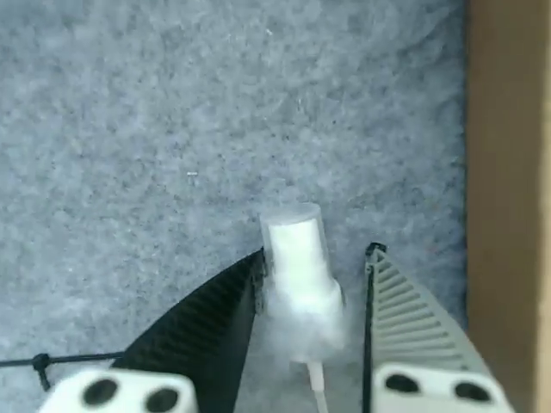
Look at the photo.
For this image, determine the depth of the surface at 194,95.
11.1 centimetres
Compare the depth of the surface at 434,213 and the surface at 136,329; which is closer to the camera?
the surface at 434,213
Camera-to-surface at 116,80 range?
11.2 centimetres
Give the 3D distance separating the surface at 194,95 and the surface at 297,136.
3.2 centimetres
